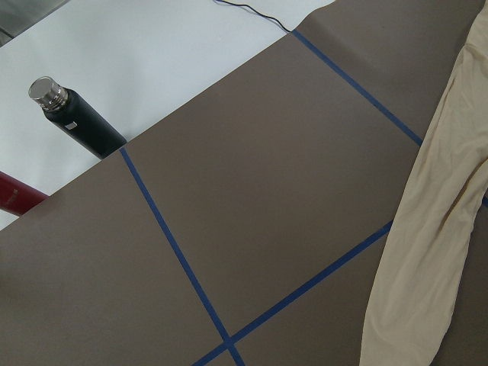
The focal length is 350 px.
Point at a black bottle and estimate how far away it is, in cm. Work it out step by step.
Pixel: (65, 108)
Edges: (63, 130), (87, 104)
Span in the image = √((87 - 63)² + (130 - 104)²) = 35 px
True span ≈ 6.6 cm
Depth = focal length × true span / span in the image = 350 × 6.6 / 35 = 66.0 cm
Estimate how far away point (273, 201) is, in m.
0.559
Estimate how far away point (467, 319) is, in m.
0.439
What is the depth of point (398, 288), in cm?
46.6
